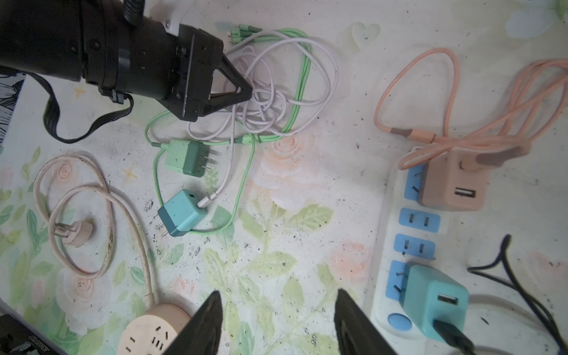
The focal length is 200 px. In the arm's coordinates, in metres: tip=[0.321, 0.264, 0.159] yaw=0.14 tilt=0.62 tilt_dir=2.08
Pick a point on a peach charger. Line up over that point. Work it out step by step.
Peach charger: at (452, 184)
Spot straight below the gripper: (307, 245)
Gap right in the picture ≈ 0.114 m
Gap up in the picture ≈ 0.057 m
Picture right, in the arm's axes = (cos(yaw), sin(yaw)) = (cos(0.14), sin(0.14)) = (0.990, 0.140)
Picture up, in the arm's axes = (-sin(yaw), cos(yaw)) = (-0.140, 0.990)
Move = gap right · picture right + gap up · picture up = 0.114 · (0.990, 0.140) + 0.057 · (-0.140, 0.990) = (0.105, 0.072) m
Target = tip + move = (0.321, 0.264) + (0.105, 0.072) = (0.426, 0.336) m
Distance to move = √(0.105² + 0.072²) = 0.127 m
Already lined up (within 0.02 m)? 0.127 ≥ 0.02, so no
